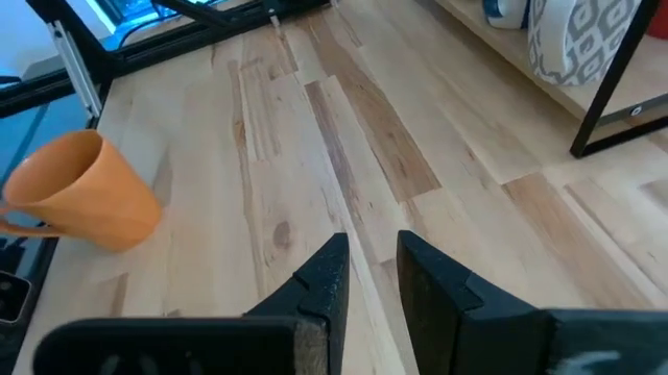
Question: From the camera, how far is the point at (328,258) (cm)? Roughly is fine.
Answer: The range from the camera to the point at (328,258) is 8cm.

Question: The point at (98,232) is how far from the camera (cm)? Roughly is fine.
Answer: The z-distance from the camera to the point at (98,232) is 31cm.

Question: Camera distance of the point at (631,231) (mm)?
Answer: Looking through the camera, the point at (631,231) is about 247mm away.

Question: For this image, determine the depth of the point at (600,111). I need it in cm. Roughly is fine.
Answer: The distance between the lens and the point at (600,111) is 25cm.

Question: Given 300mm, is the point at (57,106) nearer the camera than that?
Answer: No.

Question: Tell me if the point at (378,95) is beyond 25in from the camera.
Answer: No.

